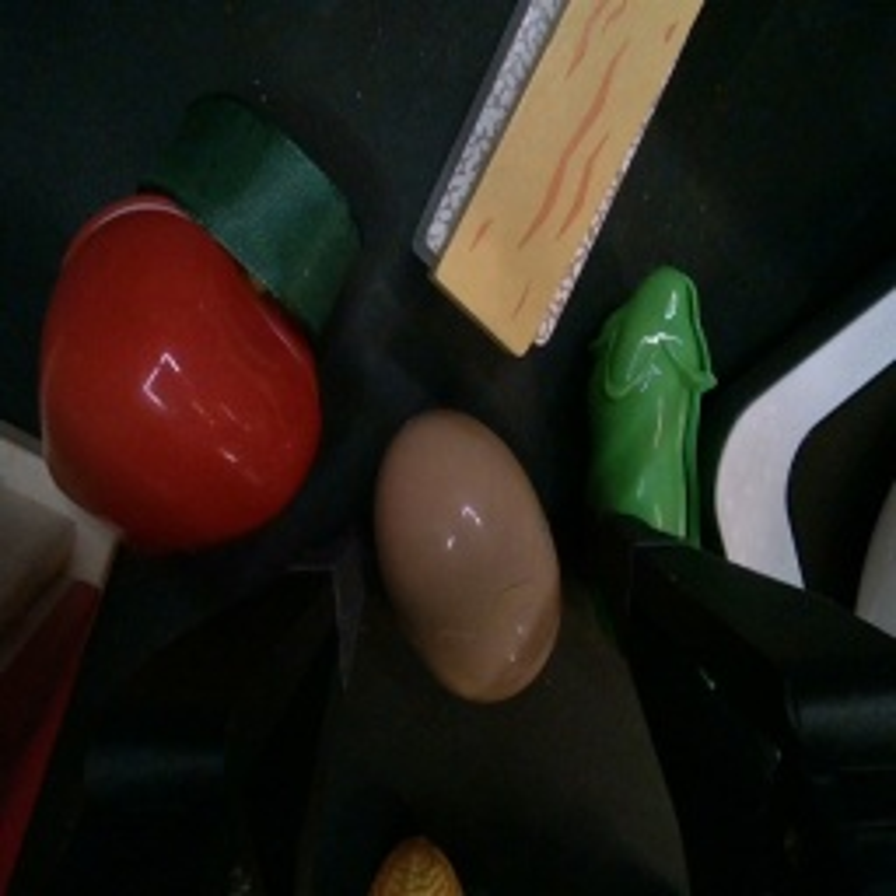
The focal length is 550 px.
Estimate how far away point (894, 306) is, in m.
0.16
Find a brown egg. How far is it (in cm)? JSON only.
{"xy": [467, 551], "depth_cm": 12.7}
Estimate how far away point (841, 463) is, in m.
0.17
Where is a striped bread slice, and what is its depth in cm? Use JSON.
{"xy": [572, 127], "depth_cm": 12.7}
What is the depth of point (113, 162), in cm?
13.6
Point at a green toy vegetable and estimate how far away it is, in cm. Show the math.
Pixel: (656, 407)
Edge pixels: (590, 398), (698, 409)
Apparent size = √((698 − 590)² + (409 − 398)²) = 109 px
Physical size ≈ 2.8 cm
Distance = focal length × physical size / apparent size = 550 × 2.8 / 109 = 14.1 cm
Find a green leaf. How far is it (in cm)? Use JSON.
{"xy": [267, 201], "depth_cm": 11.5}
